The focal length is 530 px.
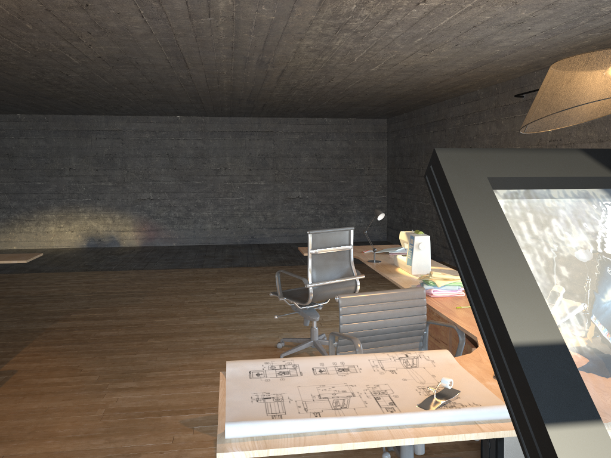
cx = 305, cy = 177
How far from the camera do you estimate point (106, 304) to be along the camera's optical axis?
5679mm

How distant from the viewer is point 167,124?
10533 mm

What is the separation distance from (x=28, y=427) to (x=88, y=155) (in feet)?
26.4

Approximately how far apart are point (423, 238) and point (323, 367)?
1.87 m

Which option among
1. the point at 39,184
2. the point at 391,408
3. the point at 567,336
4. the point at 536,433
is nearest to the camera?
the point at 536,433

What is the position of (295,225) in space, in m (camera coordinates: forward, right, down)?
(10.93, -0.22, 0.98)

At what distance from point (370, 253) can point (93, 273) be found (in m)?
4.61

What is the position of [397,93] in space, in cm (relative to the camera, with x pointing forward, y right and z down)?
(743, 129, -119)

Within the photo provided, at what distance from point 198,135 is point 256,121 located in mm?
1191

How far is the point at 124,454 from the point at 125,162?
8349mm

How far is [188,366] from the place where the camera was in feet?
12.8

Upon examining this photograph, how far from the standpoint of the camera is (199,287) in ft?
21.2

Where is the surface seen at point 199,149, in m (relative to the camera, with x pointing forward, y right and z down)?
(10.63, -2.14, -0.56)

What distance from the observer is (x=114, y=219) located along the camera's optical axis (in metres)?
10.4

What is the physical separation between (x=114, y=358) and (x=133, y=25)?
2528 millimetres

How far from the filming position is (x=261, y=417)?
1531 mm

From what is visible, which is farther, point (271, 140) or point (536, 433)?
point (271, 140)

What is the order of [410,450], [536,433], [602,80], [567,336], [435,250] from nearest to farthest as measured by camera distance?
[536,433]
[602,80]
[410,450]
[435,250]
[567,336]

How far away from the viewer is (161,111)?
9.60 m

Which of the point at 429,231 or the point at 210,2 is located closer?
the point at 210,2

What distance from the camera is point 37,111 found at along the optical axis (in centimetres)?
966

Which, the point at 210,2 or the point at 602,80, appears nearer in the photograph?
the point at 602,80

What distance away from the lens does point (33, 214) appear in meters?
10.2
